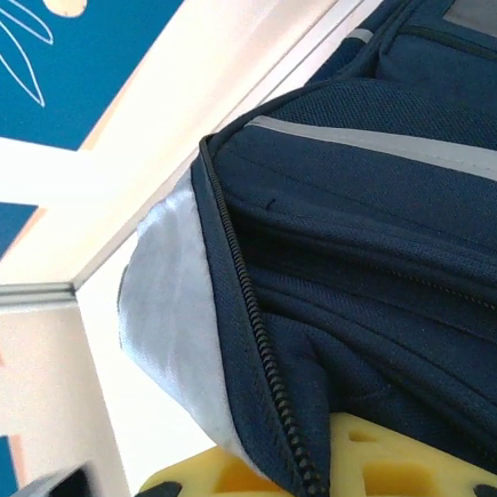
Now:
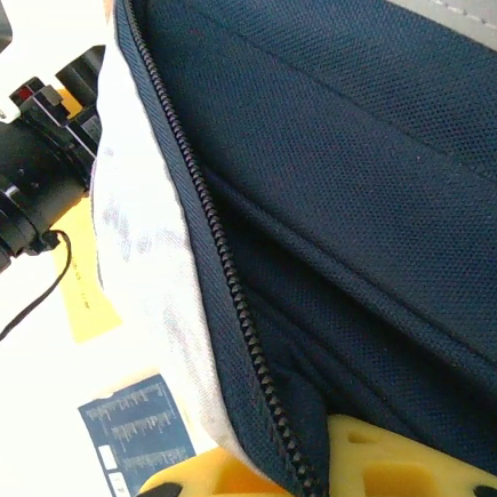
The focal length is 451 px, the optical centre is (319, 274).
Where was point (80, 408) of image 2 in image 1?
hidden
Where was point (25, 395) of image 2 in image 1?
[144, 452]
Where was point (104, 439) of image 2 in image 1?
hidden
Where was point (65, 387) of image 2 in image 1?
[197, 437]
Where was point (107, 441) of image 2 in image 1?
hidden
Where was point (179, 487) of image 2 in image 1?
on the gripper
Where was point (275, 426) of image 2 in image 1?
on the gripper
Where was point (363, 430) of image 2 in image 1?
on the gripper
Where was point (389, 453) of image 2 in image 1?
on the gripper
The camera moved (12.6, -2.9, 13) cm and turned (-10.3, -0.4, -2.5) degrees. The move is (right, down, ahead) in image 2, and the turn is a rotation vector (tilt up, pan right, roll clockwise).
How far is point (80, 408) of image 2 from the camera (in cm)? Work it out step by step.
Match in image 1: hidden, so can't triangulate
Depth by eye ≈ 48.5 cm
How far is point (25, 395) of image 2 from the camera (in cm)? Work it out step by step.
Match in image 1: (144, 452)
Lens distortion: small
Corrected for the turn = (144, 452) rotated by (10.3, 0.4, 2.5) degrees = (151, 356)
Shift in x = 151 - 25 = 126 px
Pixels from centre = 151 - 319 = -168 px
Depth = (focal length · move right - pixels from centre · move ahead) / shift = (451 · 12.6 - (-168) · 13) / 126 = (5682.6 - (-2184)) / 126 = 7866.6 / 126 = 62.4 cm
